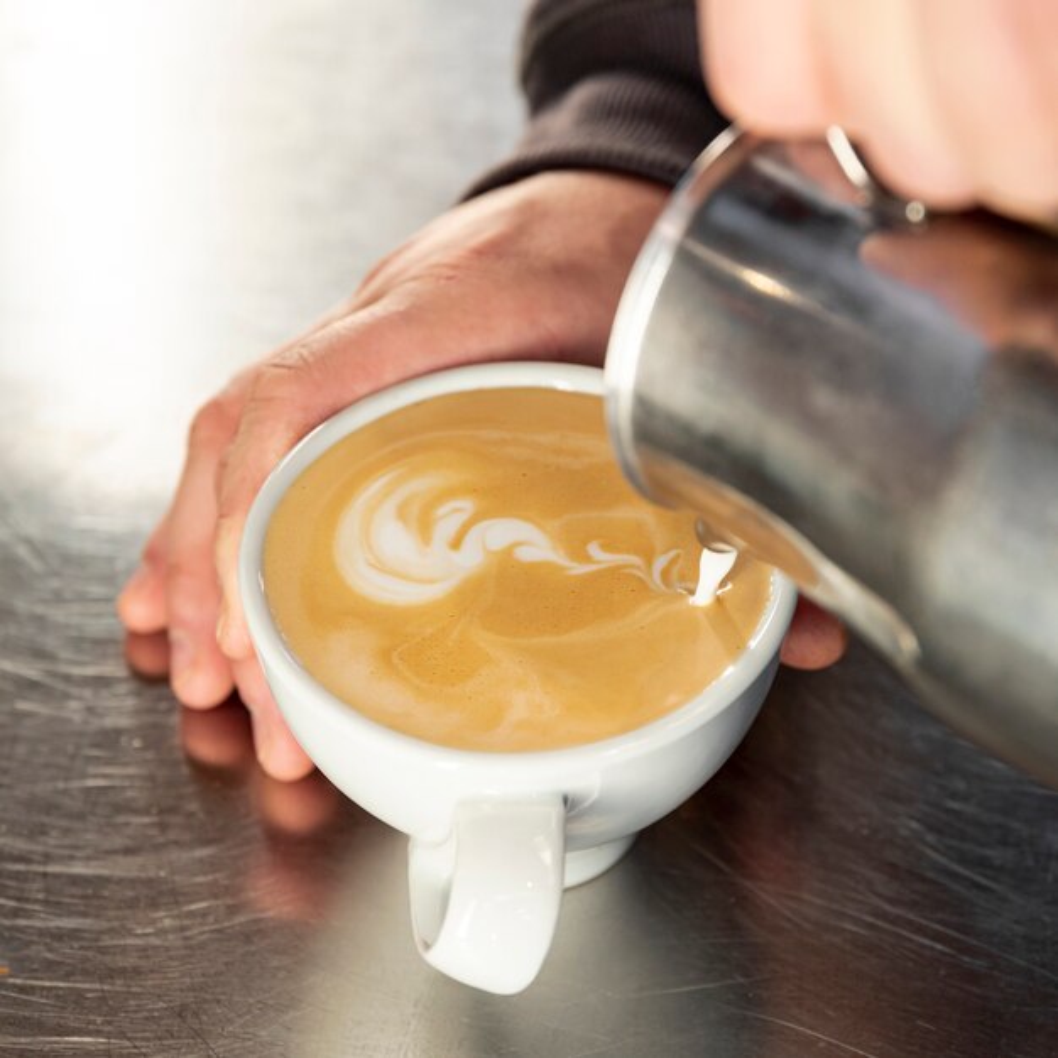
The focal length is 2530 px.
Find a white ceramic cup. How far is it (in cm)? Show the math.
Location: (497, 795)
Endpoints: (335, 419), (548, 947)
Apparent span = √((548 − 335)² + (947 − 419)²) = 569 px
True span ≈ 10.6 cm
Distance from the camera = focal length × true span / apparent span = 2530 × 10.6 / 569 = 47.1 cm
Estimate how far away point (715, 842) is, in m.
0.540
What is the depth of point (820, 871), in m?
0.536
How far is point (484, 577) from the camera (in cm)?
51.8
